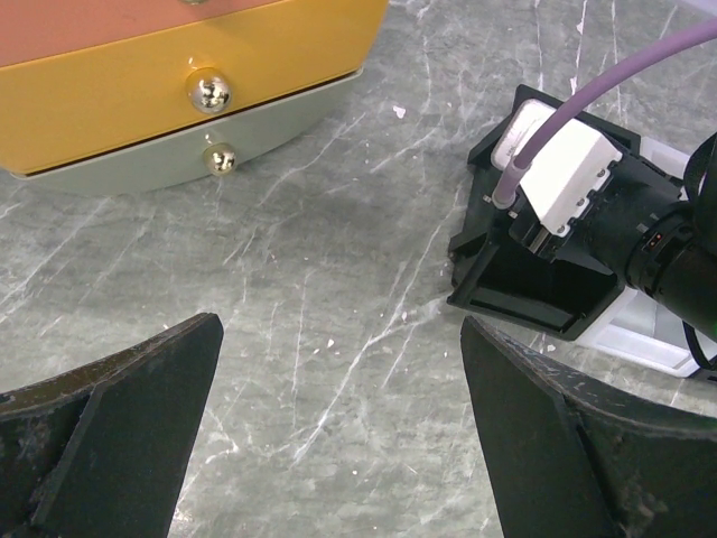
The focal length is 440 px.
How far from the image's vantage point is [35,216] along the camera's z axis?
32.2cm

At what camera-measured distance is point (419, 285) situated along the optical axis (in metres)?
0.38

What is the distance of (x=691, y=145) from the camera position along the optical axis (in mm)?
491

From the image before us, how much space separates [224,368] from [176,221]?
121 mm

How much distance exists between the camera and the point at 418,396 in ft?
1.20

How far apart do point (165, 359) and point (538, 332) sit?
36.1 centimetres

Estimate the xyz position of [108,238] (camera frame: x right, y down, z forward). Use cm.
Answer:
(-18.9, -2.6, 33.1)

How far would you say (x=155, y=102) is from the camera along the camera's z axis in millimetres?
225

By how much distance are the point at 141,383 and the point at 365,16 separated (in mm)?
231

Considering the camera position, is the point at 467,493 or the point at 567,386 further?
the point at 467,493

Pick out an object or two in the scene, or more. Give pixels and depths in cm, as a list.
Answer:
- brass knob [208,90]: 22.0 cm
- drawer box [167,101]: 22.8 cm

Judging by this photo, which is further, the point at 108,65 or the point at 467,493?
the point at 467,493

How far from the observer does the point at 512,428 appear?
108 mm

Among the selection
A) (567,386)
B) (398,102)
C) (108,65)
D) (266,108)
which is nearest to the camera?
(567,386)

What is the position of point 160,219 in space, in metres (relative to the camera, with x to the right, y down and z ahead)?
(-0.154, -0.041, 0.342)

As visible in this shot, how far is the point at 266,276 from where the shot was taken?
353 mm

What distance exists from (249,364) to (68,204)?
0.18m

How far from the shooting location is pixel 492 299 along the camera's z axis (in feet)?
1.17
